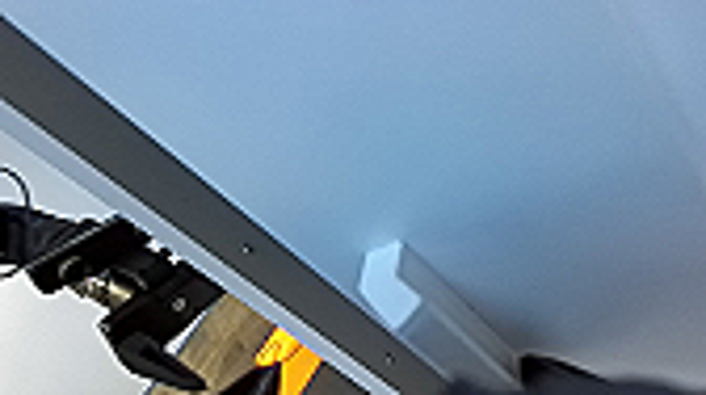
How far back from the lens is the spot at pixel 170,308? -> Around 28.8 centimetres.
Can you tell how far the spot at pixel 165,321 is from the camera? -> The depth is 28.6 centimetres.
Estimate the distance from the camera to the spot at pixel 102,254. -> Depth: 28.4 centimetres.
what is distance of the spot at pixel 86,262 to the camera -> I'd say 27.7 centimetres.
